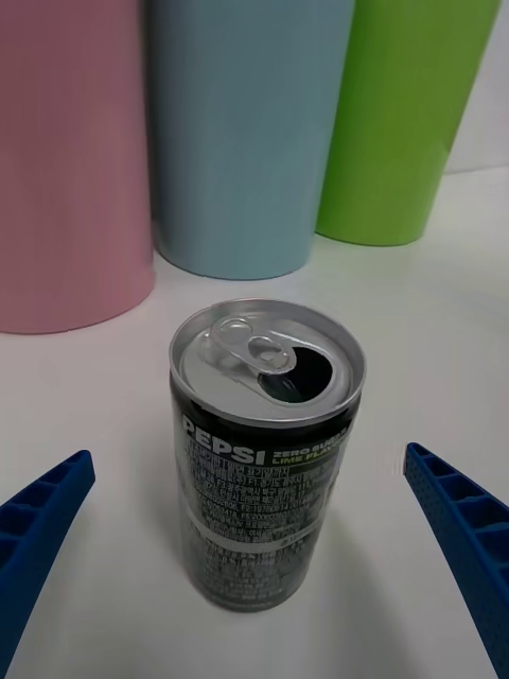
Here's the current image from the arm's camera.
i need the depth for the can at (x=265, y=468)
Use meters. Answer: About 0.101 m.
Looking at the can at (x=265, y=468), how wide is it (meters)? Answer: About 0.048 m.
